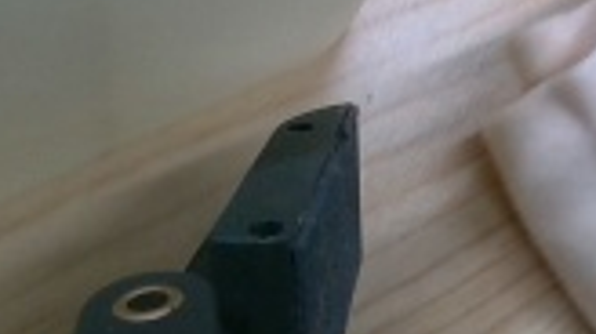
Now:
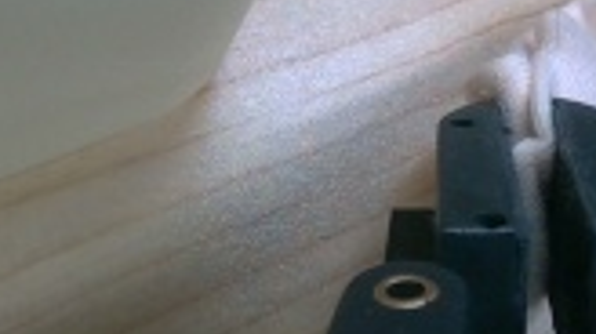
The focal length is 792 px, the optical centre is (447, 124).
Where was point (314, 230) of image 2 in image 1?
[450, 156]
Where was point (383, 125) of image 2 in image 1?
[503, 60]
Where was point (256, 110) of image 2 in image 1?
[390, 51]
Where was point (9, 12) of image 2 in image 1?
out of view
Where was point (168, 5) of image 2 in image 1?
out of view
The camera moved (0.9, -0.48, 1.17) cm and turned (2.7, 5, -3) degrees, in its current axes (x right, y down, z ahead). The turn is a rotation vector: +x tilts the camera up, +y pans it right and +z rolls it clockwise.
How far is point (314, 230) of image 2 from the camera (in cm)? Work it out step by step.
In image 1: (450, 156)
Lens distortion: small
Without the rotation = (450, 156) rotated by (-2.7, -5, 3) degrees = (378, 192)
Shift in x = 378 − 314 = 64 px
Pixels from centre = 378 − 447 = -69 px
Depth = (focal length × move right − pixels from centre × move ahead) / shift = (792 × 0.9 − (-69) × 1.17) / 64 = (712.8 − (-80.73)) / 64 = 793.53 / 64 = 12.4 cm
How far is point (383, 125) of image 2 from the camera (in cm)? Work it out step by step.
In image 1: (503, 60)
Lens distortion: small
Without the rotation = (503, 60) rotated by (-2.7, -5, 3) degrees = (436, 99)
Shift in x = 436 − 383 = 53 px
Pixels from centre = 436 − 447 = -11 px
Depth = (focal length × move right − pixels from centre × move ahead) / shift = (792 × 0.9 − (-11) × 1.17) / 53 = (712.8 − (-12.87)) / 53 = 725.67 / 53 = 13.7 cm
